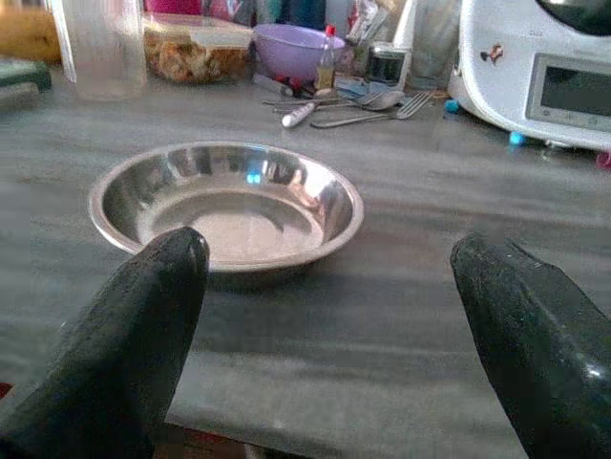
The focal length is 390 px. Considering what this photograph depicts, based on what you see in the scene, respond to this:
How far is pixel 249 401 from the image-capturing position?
0.140 meters

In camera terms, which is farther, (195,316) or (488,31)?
(488,31)

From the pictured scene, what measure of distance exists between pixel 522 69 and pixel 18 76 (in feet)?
1.771

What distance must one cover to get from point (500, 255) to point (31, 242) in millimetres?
215

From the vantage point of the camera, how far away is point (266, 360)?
15.4cm

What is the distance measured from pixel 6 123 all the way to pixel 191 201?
0.696 ft

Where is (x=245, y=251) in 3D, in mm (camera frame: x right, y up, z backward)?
(-34, -14, -211)

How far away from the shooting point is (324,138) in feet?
1.292

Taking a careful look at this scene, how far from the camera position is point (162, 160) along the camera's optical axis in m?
0.242

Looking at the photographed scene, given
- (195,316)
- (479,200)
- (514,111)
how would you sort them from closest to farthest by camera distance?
(195,316), (479,200), (514,111)

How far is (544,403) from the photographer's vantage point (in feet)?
0.211

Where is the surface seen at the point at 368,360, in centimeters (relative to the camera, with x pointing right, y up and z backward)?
(2.4, -5.5, -16.0)

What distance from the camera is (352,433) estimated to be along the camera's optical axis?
134mm

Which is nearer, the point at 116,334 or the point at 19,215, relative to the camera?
the point at 116,334

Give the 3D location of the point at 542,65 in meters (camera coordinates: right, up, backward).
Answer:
(0.267, 0.182, -0.445)

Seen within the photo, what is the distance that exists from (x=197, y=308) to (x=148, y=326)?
0.093ft

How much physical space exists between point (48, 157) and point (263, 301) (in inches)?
8.54

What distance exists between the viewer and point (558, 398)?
0.061 meters

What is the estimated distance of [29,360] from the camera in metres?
0.143

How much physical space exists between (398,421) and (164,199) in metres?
0.180

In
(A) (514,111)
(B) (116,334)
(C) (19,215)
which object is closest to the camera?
(B) (116,334)

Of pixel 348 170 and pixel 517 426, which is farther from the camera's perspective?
pixel 348 170

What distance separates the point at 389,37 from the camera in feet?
2.071
